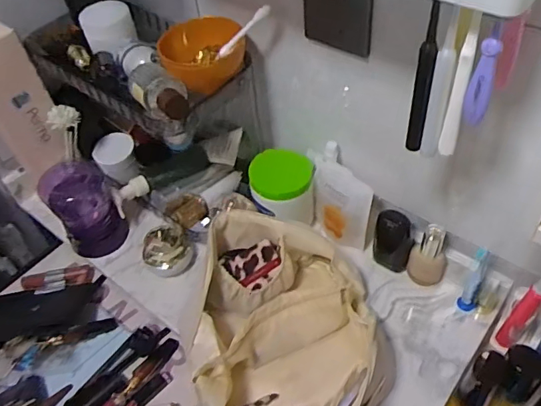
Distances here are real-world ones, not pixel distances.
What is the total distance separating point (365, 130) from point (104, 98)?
0.344m

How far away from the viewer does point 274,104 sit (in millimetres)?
720

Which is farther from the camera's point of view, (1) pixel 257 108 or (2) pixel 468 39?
(1) pixel 257 108

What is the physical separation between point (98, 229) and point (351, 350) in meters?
0.413

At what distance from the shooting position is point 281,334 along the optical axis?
2.077 feet

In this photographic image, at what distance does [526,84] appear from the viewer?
0.472 metres

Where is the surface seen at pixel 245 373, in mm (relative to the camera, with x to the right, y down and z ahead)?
(-30, 211, 621)

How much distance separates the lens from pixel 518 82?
476 millimetres

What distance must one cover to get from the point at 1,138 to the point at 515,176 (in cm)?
71.1

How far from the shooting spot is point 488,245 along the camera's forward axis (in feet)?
1.998

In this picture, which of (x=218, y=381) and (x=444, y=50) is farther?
(x=218, y=381)

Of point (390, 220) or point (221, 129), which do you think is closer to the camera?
point (390, 220)

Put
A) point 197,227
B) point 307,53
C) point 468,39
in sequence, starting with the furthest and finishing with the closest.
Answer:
point 197,227, point 307,53, point 468,39

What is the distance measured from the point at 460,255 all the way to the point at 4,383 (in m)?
0.620

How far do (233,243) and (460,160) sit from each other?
0.314 metres

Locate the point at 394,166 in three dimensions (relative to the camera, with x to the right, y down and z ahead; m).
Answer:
(0.163, -0.048, 0.650)

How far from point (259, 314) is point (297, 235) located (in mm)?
117

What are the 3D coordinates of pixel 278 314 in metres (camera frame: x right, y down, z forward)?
(0.010, 0.141, 0.631)

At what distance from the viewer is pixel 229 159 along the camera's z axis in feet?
2.450

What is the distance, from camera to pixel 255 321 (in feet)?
2.032

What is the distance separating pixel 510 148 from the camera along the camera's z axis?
0.512 meters

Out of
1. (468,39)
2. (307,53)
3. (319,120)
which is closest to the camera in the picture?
(468,39)

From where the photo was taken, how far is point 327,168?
0.683 m
